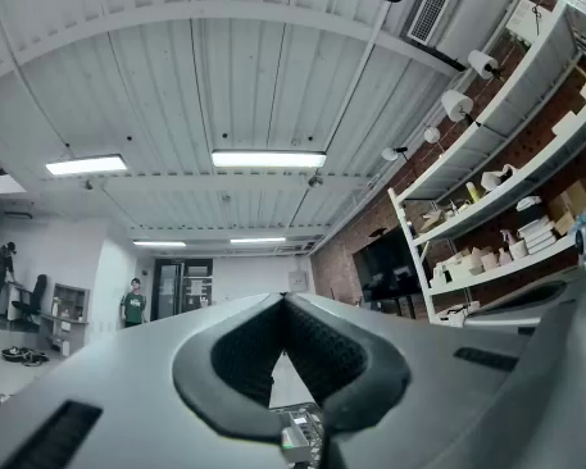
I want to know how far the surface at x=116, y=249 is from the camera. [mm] ~3275 millimeters
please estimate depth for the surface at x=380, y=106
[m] ~1.777 meters
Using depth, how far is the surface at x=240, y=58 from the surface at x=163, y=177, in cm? ~192.7 centimeters
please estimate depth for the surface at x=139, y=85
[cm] ~110.7 centimeters
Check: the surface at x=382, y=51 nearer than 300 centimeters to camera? yes
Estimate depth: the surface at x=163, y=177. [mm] ~2283 millimeters
